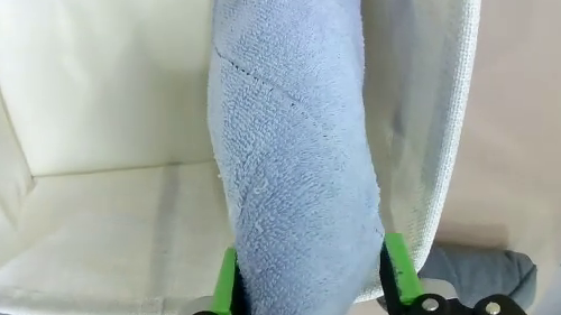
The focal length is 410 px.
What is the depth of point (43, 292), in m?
0.201
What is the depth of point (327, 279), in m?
0.115
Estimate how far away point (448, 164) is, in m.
0.161
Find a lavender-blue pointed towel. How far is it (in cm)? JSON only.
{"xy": [295, 145], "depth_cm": 12.4}
